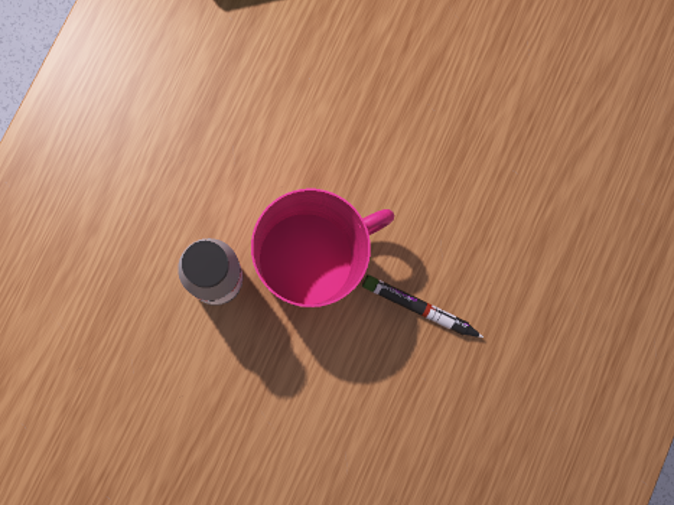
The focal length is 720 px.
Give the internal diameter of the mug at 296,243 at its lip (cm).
8.0cm

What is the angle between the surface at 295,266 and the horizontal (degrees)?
0°

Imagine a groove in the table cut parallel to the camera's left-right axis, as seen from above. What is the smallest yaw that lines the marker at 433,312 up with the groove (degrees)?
25°

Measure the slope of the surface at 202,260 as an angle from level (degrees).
0°

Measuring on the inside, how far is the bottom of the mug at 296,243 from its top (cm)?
6.9cm

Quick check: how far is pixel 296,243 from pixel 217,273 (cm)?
11.7cm

